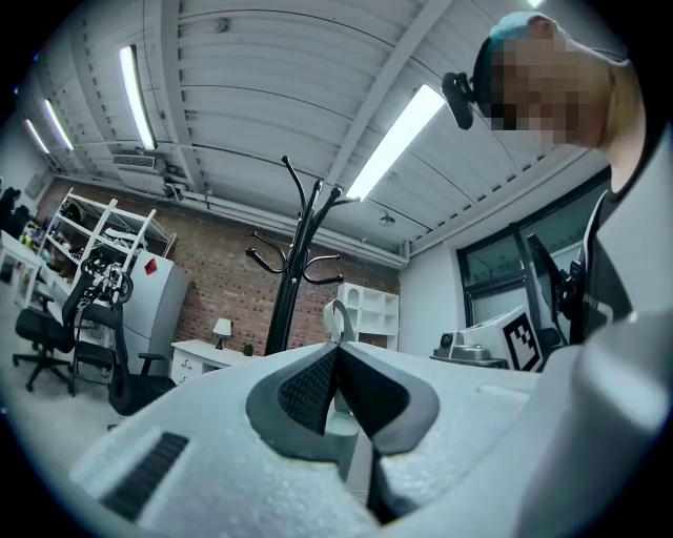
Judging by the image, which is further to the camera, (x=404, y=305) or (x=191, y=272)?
(x=404, y=305)

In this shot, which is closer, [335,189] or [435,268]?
[335,189]

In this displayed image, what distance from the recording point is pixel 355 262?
275.5 cm

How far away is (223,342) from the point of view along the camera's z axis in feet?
5.458

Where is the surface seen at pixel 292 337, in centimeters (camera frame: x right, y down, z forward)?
(-60.0, 98.2, 199.6)

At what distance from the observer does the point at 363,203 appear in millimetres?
2104

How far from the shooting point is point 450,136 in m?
1.050

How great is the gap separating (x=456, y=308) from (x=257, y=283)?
2.732m

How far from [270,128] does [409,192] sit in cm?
174.6

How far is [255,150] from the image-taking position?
58.40 inches

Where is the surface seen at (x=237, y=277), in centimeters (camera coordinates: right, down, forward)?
(-138.1, 17.4, 197.9)

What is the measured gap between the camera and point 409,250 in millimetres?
2749

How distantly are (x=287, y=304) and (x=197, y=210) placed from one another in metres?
2.869

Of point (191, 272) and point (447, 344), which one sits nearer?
point (447, 344)

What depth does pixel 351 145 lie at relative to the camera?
1.235 meters

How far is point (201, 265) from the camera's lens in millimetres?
1835

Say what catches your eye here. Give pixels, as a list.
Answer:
- handle (342, 316)

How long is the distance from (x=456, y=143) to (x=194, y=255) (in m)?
3.458
